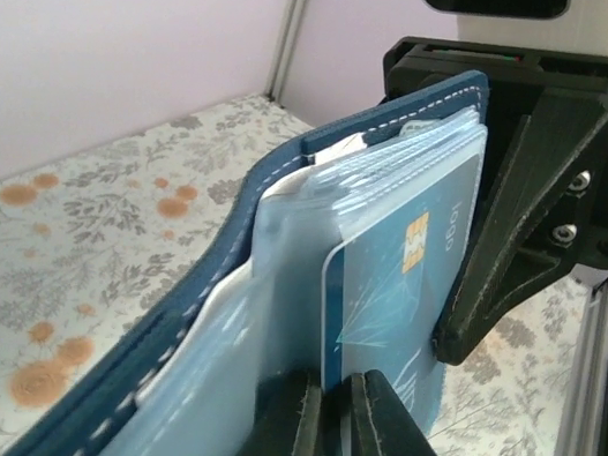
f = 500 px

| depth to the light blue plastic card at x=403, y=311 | 10.4 centimetres |
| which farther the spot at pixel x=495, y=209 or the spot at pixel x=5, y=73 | the spot at pixel x=5, y=73 |
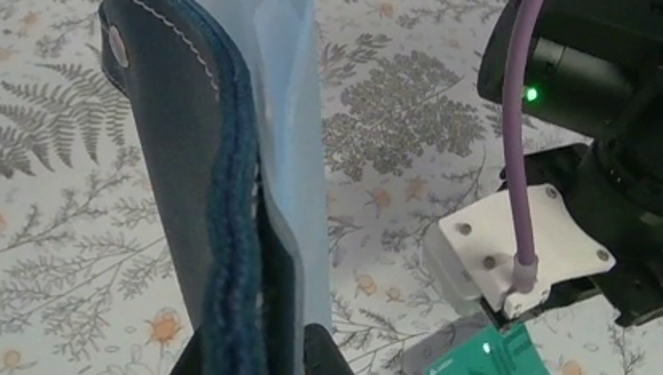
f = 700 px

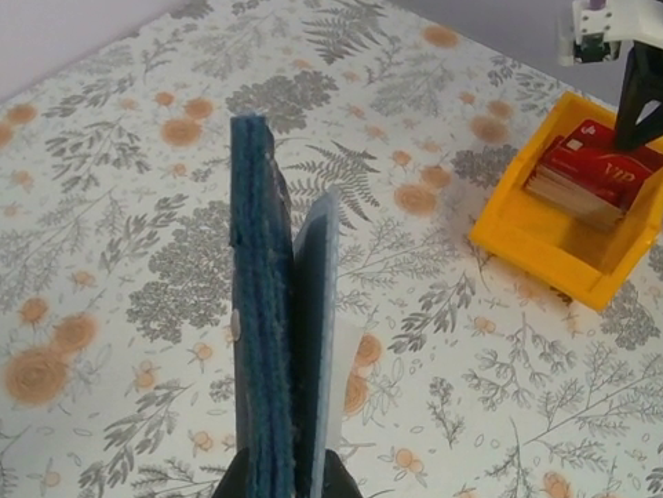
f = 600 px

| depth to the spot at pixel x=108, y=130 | 57.1 centimetres |
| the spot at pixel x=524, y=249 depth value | 51.1 centimetres |
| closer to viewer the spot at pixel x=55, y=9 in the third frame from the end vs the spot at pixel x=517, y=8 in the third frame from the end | the spot at pixel x=517, y=8 in the third frame from the end |
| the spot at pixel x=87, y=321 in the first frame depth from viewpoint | 51.1 centimetres |
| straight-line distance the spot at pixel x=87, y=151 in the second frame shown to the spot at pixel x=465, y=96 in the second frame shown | 30.4 centimetres |
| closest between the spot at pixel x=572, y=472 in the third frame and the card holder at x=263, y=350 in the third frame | the card holder at x=263, y=350 in the third frame |
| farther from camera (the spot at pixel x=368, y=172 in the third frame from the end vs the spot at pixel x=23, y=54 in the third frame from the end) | the spot at pixel x=23, y=54 in the third frame from the end |
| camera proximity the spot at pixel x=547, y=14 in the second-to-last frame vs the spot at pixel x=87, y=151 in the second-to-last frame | the spot at pixel x=547, y=14 in the second-to-last frame |
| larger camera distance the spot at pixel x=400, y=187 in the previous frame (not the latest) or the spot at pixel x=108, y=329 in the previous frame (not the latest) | the spot at pixel x=400, y=187 in the previous frame (not the latest) |
